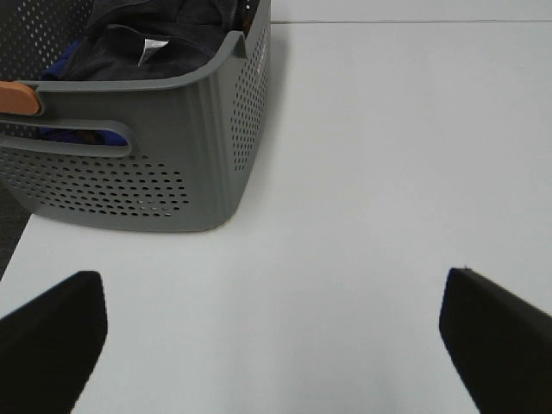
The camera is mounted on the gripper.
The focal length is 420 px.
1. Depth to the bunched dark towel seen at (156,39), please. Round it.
Maybe 18 inches.
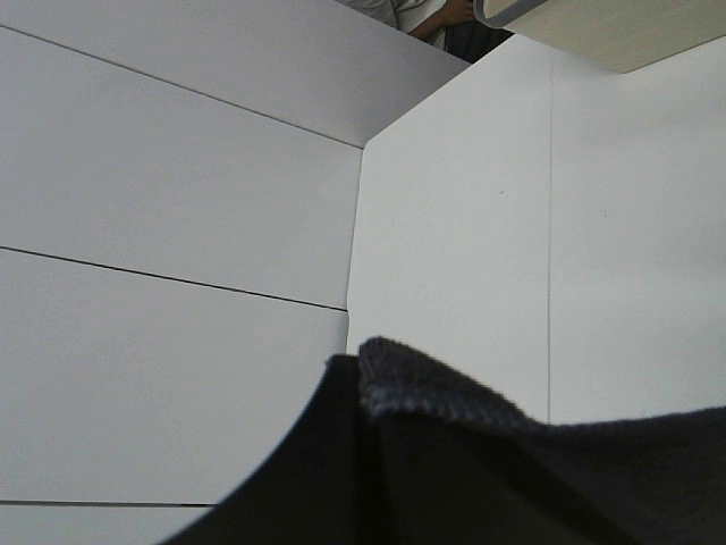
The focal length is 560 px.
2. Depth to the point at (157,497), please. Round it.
Maybe 40 inches.
